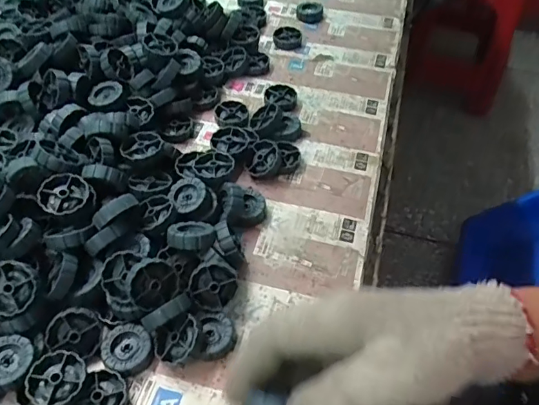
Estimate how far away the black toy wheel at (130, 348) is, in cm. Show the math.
Opposite edges: (100, 348), (153, 348)
Physical span ≈ 4.1 cm
Apparent span = 153 - 100 = 53 px
Focal length ≈ 470 px
Distance = focal length * physical span / apparent span = 470 * 4.1 / 53 = 36.4 cm
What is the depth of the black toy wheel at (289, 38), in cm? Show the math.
Opposite edges: (272, 38), (302, 38)
Physical span ≈ 3.9 cm
Apparent span = 302 - 272 = 30 px
Distance = focal length * physical span / apparent span = 470 * 3.9 / 30 = 61.1 cm
